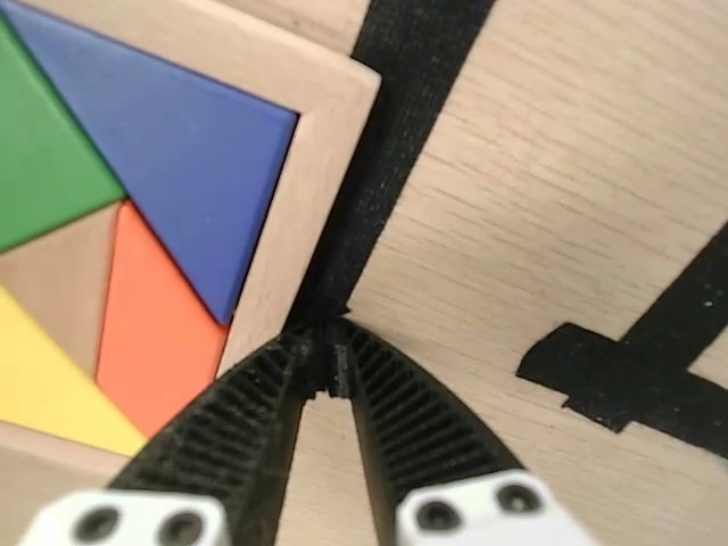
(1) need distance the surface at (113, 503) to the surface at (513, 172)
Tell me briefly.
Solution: Taking depth into account, the surface at (113, 503) and the surface at (513, 172) are 8.6 centimetres apart.
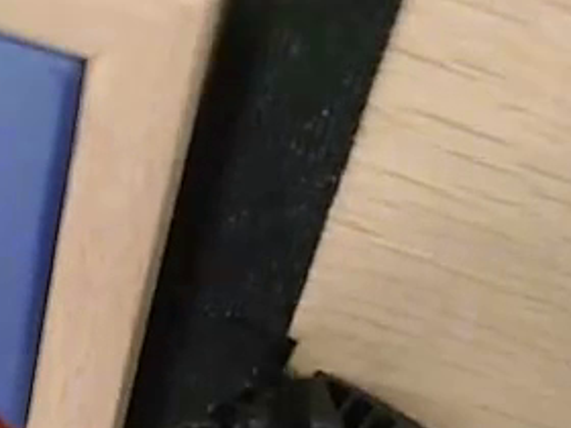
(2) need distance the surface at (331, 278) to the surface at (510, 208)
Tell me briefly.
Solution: Taking depth into account, the surface at (331, 278) and the surface at (510, 208) are 2.3 centimetres apart.
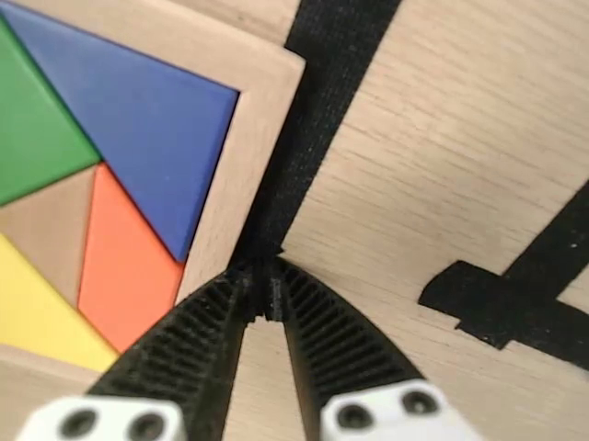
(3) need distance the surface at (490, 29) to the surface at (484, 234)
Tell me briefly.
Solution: Taking depth into account, the surface at (490, 29) and the surface at (484, 234) are 5.1 centimetres apart.
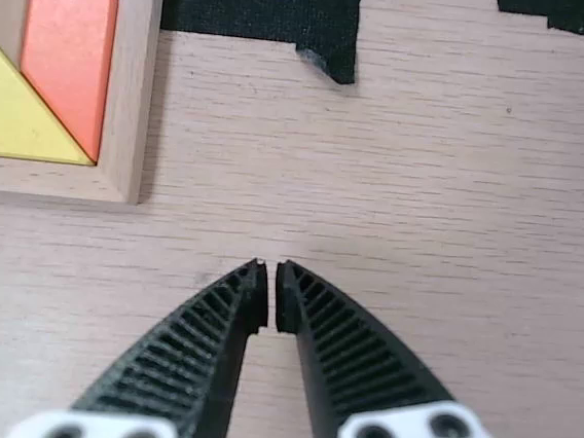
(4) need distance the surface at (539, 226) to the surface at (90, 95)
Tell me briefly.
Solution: Taking depth into account, the surface at (539, 226) and the surface at (90, 95) are 13.9 centimetres apart.
